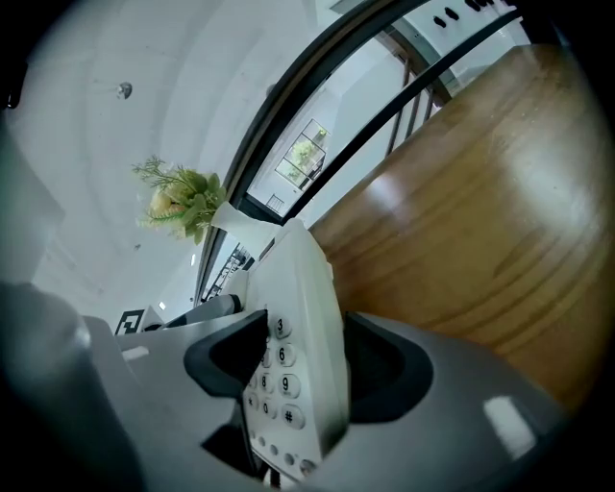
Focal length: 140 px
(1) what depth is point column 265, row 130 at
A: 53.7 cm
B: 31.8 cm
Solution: B
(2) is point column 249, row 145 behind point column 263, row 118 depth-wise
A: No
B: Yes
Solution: B
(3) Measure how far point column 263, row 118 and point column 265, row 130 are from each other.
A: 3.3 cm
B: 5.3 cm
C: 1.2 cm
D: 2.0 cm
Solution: A
